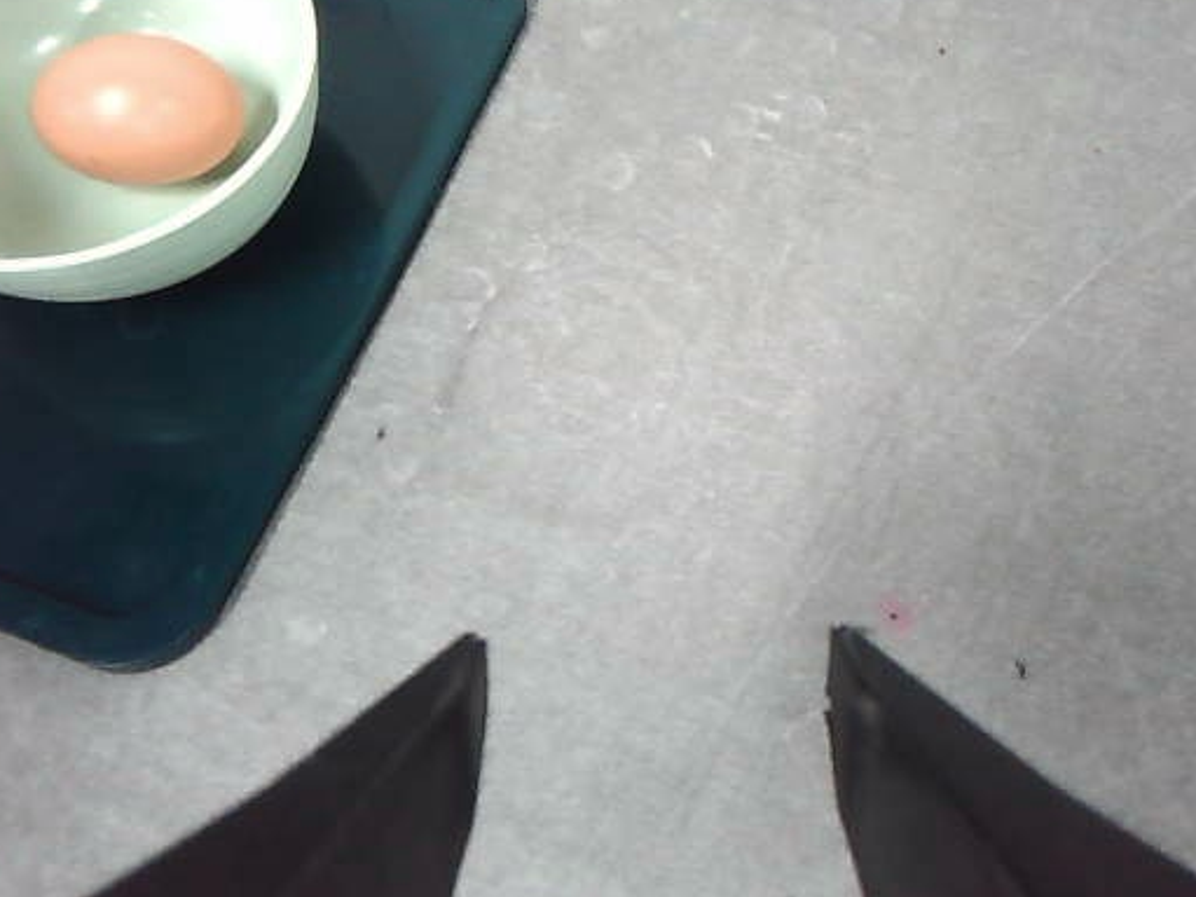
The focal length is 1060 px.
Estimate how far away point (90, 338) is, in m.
0.319
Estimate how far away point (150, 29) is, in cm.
33.6
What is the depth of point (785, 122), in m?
0.367
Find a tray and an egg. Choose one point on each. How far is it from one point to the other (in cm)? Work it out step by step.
Tray: at (92, 460), depth ≈ 30.4 cm
Egg: at (134, 108), depth ≈ 30.5 cm
Gap across the image ≈ 10.1 cm
Depth gap = 30.5 - 30.4 = 0.1 cm
Total distance = √(gap across the image² + depth gap²) = √(10.1² + 0.1²) = 10.1 cm
